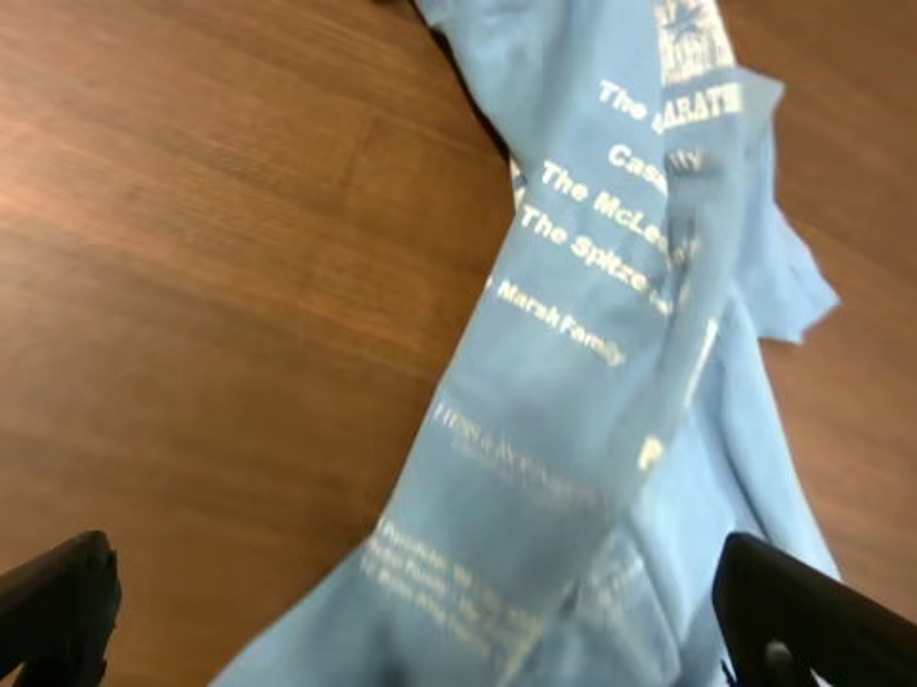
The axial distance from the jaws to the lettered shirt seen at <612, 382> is 0.150 m.
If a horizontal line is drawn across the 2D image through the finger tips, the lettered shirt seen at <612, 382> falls above it.
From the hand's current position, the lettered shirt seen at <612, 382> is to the right.
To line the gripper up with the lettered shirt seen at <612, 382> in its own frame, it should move 0.078 m to the right and 0.053 m down.
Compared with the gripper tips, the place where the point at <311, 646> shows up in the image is lower.
